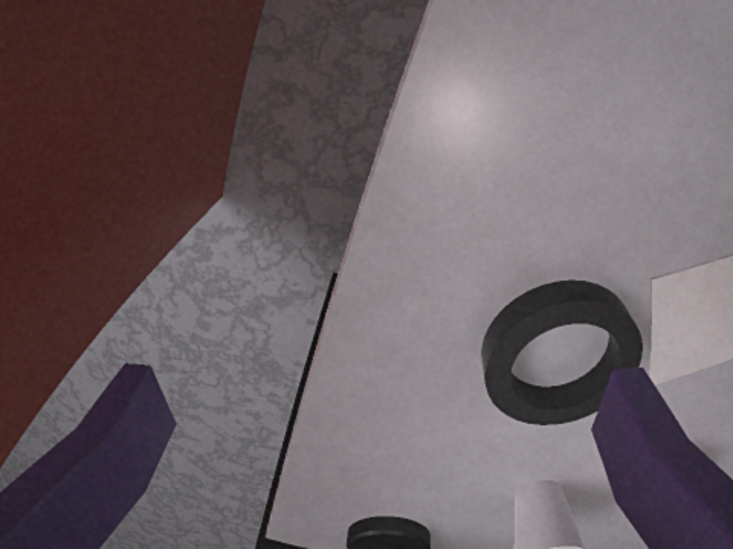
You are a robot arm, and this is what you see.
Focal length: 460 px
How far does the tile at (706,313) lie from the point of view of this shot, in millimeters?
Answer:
around 270mm
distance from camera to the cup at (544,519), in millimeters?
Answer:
around 338mm
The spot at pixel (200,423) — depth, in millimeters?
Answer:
around 1674mm
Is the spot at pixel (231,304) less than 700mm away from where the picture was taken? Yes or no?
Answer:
no
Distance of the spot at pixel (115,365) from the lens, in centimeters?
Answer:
around 156.9cm
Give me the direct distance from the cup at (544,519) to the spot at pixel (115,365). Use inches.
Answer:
around 65.4in
